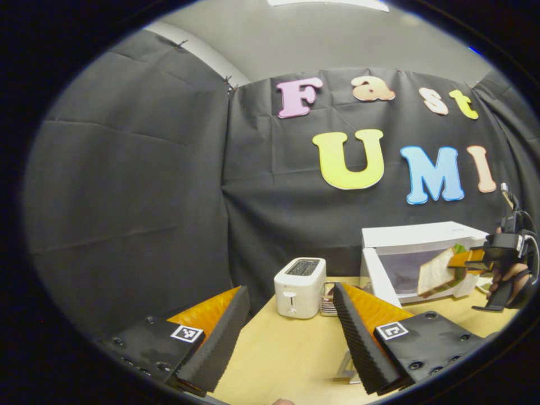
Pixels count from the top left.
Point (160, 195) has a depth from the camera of 0.610 m.
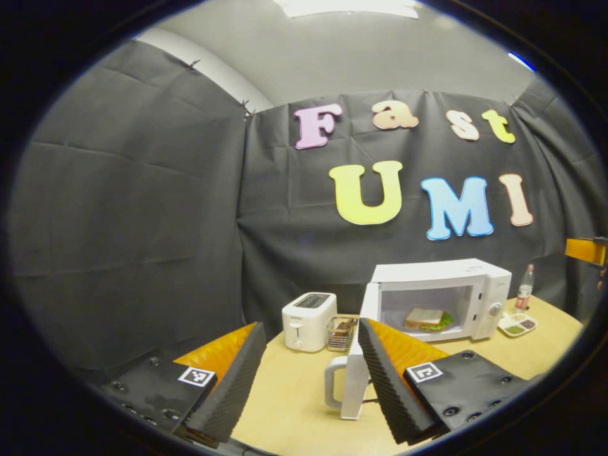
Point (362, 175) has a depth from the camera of 0.913 m.
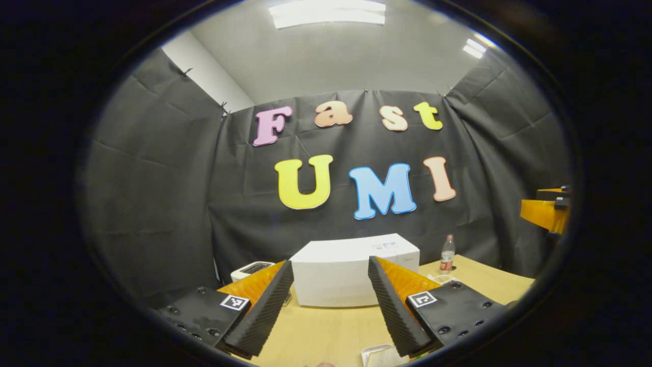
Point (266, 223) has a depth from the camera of 0.861 m.
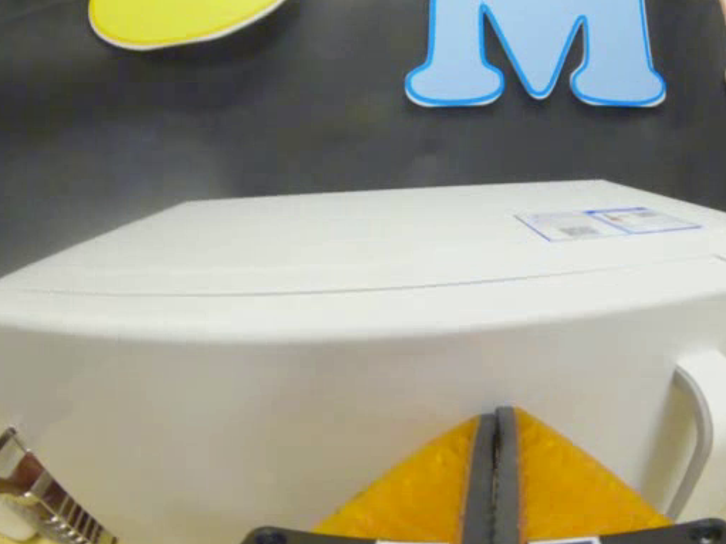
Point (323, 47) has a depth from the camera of 0.464 m.
